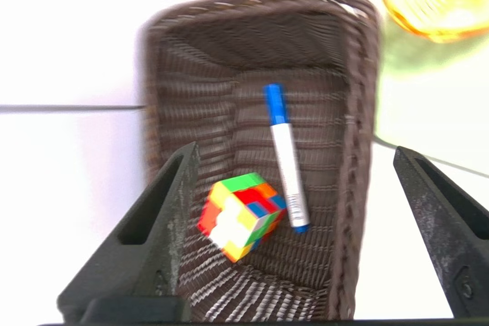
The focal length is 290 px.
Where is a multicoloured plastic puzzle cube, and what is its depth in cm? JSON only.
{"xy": [241, 214], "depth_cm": 26.4}
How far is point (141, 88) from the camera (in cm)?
26.0
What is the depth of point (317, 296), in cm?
30.0
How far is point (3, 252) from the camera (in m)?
0.217
